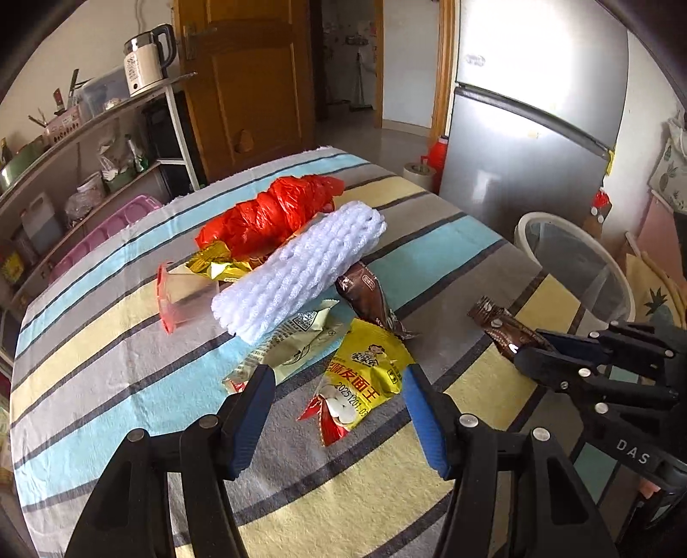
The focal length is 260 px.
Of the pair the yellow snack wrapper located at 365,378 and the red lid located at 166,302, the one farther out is the red lid.
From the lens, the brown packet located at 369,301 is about 15.7cm away.
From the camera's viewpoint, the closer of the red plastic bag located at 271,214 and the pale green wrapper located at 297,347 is the pale green wrapper.
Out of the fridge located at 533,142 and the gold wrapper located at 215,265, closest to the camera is the gold wrapper.
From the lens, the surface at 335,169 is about 30.9cm away.
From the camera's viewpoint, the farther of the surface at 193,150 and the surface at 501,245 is the surface at 193,150.
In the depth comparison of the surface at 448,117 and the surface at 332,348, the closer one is the surface at 332,348.
